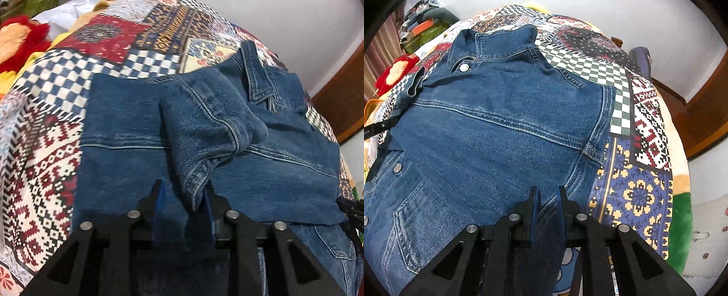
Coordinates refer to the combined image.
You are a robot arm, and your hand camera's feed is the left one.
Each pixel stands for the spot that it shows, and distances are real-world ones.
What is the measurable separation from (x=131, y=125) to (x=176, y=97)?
0.180 feet

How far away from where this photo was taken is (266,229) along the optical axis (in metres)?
0.068

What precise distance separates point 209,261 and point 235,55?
25.9cm

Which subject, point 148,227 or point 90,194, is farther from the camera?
point 90,194

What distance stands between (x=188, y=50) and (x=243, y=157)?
21.2cm

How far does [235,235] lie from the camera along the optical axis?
2.54 inches

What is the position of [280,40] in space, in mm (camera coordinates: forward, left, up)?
(1106, -999, 1078)

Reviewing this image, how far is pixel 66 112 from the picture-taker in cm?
17.0

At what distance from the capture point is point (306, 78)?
1.459 meters

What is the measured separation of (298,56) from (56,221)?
2.131 meters

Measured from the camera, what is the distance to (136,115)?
0.164 metres

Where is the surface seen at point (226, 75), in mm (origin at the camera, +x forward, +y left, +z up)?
(208, -65, 104)

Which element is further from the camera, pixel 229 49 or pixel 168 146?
pixel 229 49

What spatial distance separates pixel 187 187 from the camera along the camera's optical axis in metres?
0.115

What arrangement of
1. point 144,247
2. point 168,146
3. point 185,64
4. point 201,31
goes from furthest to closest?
point 201,31
point 185,64
point 168,146
point 144,247

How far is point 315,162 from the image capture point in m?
0.196

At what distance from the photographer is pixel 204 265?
10.2 centimetres
